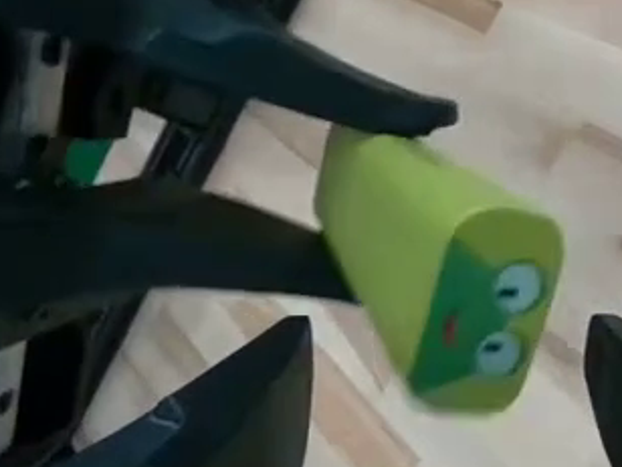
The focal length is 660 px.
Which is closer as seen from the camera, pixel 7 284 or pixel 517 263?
pixel 517 263

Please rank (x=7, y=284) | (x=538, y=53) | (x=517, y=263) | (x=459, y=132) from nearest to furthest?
(x=517, y=263)
(x=7, y=284)
(x=538, y=53)
(x=459, y=132)

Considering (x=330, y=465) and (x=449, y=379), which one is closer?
(x=449, y=379)

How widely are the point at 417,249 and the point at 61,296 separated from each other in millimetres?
74

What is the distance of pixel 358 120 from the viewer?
0.362 ft

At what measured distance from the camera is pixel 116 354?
665 mm

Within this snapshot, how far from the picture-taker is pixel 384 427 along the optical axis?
41.4cm

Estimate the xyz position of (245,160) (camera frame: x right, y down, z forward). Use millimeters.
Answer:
(-54, -62, 580)

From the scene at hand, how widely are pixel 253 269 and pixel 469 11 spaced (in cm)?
36.7

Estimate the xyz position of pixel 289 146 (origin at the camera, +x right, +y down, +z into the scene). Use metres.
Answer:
(-0.015, -0.070, 0.541)

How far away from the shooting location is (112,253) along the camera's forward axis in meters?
0.125

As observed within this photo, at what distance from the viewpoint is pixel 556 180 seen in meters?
0.362

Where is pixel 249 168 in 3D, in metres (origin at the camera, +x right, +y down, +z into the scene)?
(-0.050, -0.055, 0.572)

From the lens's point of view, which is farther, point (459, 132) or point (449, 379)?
point (459, 132)

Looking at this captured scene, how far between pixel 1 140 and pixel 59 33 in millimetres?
33

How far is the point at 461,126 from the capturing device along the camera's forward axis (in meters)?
0.420

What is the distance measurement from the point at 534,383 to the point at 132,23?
0.301 meters

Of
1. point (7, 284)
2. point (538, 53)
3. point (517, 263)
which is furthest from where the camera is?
point (538, 53)

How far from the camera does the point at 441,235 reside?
7.6 centimetres

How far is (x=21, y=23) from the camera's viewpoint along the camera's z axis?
4.41 inches

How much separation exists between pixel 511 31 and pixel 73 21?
34.9 centimetres

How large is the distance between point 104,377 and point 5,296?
22.86 inches

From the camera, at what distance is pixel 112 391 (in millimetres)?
658
